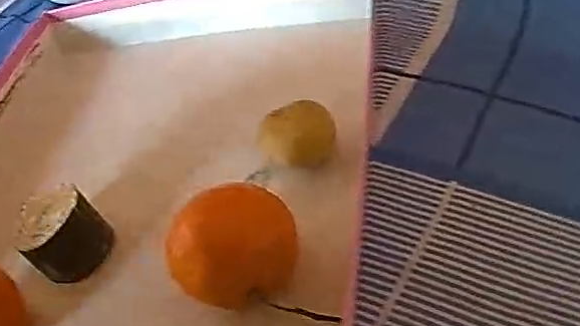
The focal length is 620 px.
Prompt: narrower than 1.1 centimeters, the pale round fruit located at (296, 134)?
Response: No.

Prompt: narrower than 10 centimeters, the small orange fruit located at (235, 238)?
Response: Yes.

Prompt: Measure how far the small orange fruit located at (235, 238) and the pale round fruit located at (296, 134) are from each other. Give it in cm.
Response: Around 5.9 centimeters.

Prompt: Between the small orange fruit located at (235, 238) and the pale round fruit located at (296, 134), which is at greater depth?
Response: The pale round fruit.

